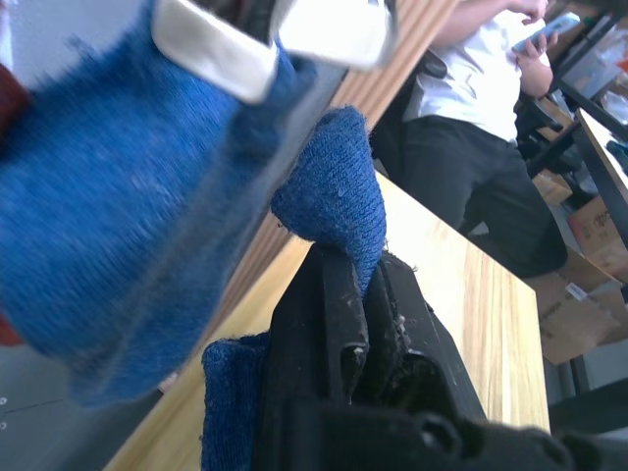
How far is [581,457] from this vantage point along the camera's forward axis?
4.8 cm

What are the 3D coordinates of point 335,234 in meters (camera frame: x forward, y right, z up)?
(0.078, 0.005, 0.000)

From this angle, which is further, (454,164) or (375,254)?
(454,164)

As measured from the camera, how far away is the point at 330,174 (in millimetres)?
76

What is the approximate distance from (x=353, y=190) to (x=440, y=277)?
38.3 cm

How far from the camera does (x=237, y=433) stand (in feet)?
0.246

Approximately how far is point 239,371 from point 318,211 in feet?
0.117

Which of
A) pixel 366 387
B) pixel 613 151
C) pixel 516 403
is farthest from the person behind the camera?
pixel 613 151

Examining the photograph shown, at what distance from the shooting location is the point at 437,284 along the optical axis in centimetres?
42.3

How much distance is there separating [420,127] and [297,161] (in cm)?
99.8

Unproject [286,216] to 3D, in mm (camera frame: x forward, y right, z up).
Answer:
(85, -5, 4)

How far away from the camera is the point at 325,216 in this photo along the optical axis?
7.8 centimetres

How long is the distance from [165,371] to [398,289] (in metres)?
0.066

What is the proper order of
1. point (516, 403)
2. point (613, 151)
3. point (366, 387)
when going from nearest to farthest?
1. point (366, 387)
2. point (516, 403)
3. point (613, 151)

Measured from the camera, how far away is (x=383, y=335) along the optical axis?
0.066m

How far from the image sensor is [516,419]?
13.09 inches

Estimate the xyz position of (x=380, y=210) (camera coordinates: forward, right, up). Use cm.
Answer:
(8.2, 1.5, 0.5)

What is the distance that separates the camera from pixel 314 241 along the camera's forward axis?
83 mm

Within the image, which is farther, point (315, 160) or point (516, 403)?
point (516, 403)

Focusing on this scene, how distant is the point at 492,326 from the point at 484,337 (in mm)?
21

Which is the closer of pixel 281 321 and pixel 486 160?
pixel 281 321

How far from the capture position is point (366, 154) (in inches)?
3.21

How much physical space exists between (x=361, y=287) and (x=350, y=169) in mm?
24
